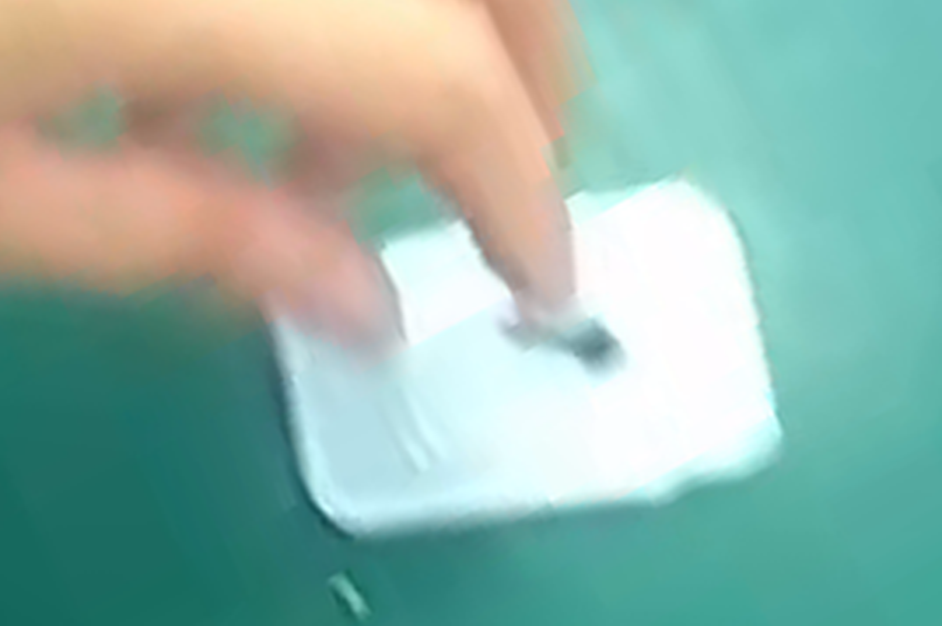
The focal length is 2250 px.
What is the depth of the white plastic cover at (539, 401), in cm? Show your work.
Edge pixels: (284, 414), (760, 315)
Real size ≈ 7.2 cm
Apparent size = √((760 - 284)² + (414 - 315)²) = 486 px
Distance = focal length · real size / apparent size = 2250 · 7.2 / 486 = 33.3 cm
